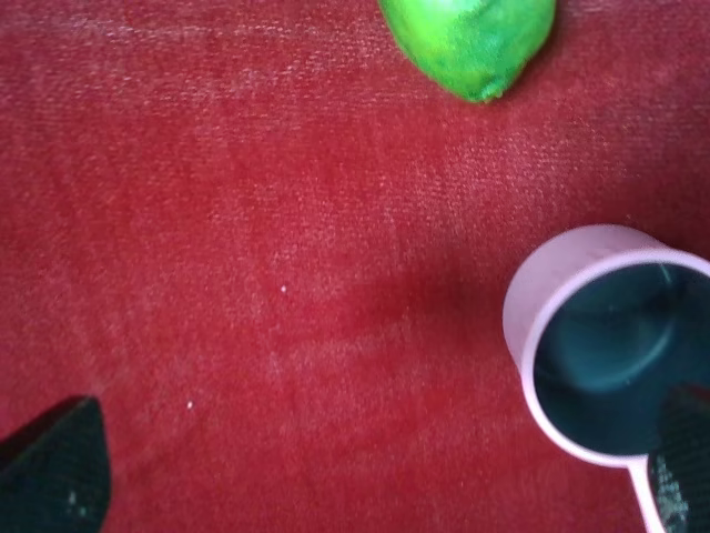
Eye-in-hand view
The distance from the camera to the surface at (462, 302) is three hundred seven millimetres.
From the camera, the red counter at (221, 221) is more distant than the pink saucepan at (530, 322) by forty-two millimetres.
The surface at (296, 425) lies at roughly three hundred twenty-five millimetres from the camera.
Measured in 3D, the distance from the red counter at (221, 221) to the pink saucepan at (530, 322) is one hundred thirty-seven millimetres.
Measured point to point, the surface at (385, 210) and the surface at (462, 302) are fifty-six millimetres apart.
